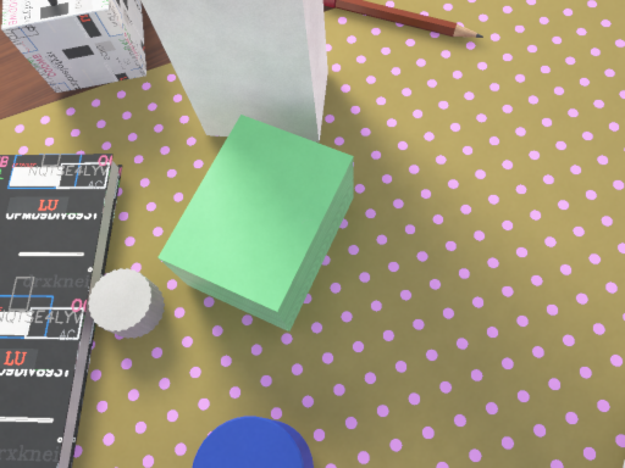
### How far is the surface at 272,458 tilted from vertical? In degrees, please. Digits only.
90

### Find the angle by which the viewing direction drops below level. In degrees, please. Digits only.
69

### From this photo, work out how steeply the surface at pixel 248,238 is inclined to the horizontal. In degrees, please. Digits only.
0

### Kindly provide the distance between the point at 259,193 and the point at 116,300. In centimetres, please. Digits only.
9

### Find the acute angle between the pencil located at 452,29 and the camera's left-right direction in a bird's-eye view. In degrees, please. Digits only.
21

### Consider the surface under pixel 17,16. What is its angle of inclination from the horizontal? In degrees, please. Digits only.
0

